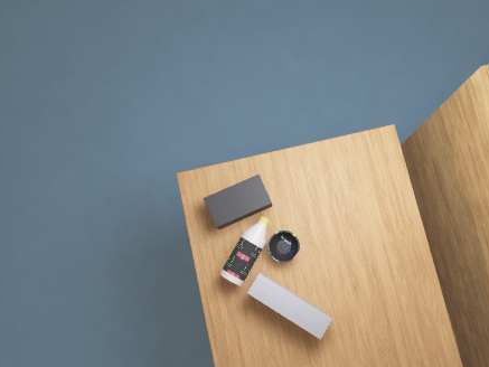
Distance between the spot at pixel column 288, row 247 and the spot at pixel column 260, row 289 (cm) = 14.4
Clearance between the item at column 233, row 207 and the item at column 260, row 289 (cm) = 15.1
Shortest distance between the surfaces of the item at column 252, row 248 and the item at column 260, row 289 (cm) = 2.3
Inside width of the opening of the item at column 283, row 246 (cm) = 7.7
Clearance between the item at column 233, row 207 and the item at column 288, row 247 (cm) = 7.2
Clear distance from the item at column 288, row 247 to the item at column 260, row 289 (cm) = 4.9
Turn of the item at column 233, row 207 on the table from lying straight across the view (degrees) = 23
